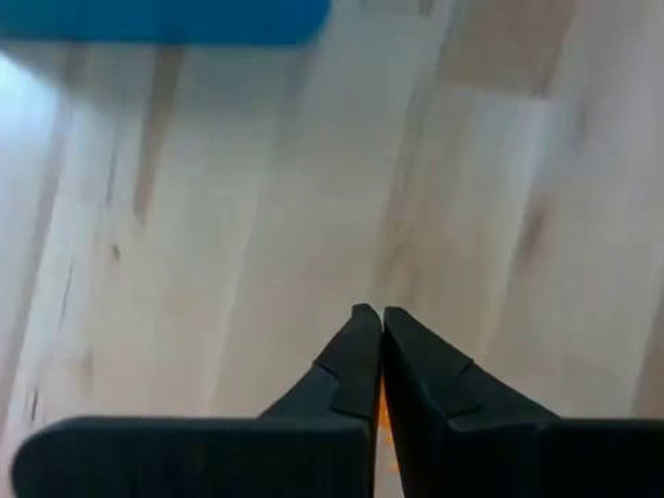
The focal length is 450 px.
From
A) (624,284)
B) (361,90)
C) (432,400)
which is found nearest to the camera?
(432,400)

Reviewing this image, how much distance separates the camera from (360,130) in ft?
0.509

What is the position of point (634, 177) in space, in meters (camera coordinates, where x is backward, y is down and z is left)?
(-0.133, -0.022, -0.092)

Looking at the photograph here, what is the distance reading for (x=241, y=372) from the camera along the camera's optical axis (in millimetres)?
162

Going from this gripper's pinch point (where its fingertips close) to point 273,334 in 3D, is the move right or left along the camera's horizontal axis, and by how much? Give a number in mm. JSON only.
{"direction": "left", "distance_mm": 34}

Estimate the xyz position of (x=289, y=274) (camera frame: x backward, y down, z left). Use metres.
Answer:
(-0.159, 0.009, 0.015)

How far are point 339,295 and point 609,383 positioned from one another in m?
0.088

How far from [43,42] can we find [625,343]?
0.246m

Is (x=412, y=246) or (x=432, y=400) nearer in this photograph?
(x=432, y=400)

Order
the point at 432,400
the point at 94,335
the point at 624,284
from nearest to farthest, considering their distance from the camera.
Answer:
the point at 432,400 → the point at 624,284 → the point at 94,335

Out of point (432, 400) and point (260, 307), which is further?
point (260, 307)

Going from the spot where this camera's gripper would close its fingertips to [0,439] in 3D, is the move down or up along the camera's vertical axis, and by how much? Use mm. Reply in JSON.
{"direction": "down", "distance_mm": 59}

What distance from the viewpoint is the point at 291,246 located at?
160mm

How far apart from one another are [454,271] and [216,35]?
119mm

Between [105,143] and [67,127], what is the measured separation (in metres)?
0.020

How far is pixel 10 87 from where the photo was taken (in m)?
0.193

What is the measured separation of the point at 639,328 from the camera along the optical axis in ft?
0.431

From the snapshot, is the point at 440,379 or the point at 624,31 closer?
the point at 440,379

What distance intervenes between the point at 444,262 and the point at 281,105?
0.263 feet

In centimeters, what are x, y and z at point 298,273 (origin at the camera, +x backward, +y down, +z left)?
(-15.8, 0.9, 1.2)

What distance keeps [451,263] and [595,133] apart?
0.196 feet

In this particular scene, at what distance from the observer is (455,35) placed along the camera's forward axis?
14.8 cm

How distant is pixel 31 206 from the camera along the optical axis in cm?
18.8

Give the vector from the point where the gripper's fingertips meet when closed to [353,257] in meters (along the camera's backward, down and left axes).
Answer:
(-0.045, -0.017, 0.005)

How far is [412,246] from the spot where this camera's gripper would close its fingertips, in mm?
47

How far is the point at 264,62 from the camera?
16.5 centimetres

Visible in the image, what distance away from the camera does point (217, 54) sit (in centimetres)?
17.0
